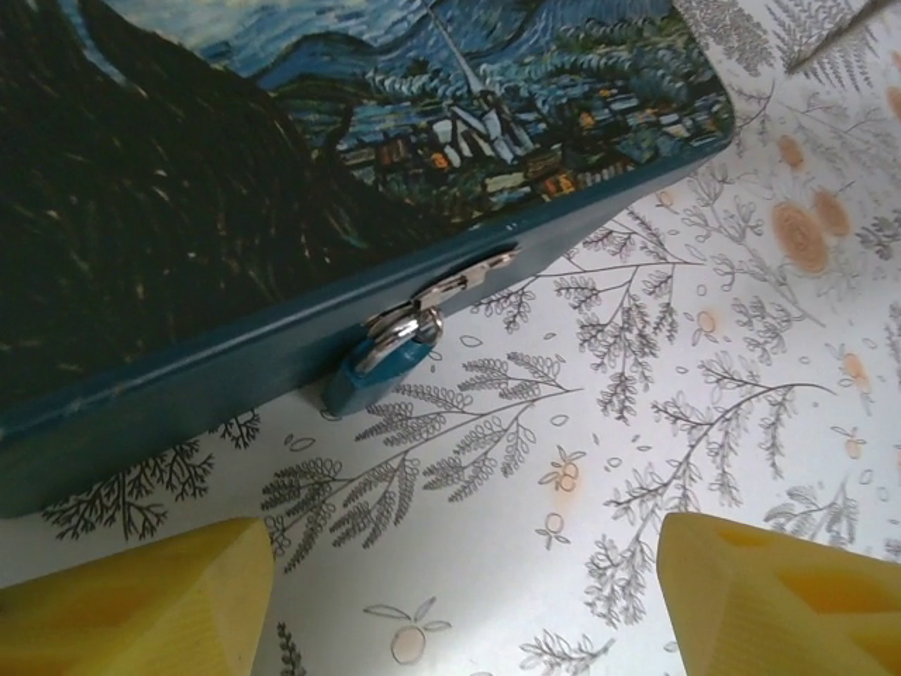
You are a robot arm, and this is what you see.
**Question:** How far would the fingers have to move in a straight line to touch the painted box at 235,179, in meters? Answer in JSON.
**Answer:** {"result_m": 0.067}

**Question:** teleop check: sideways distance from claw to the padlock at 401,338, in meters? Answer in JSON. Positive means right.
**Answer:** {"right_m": -0.012}

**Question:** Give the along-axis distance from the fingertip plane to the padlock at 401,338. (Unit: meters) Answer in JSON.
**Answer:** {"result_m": 0.027}

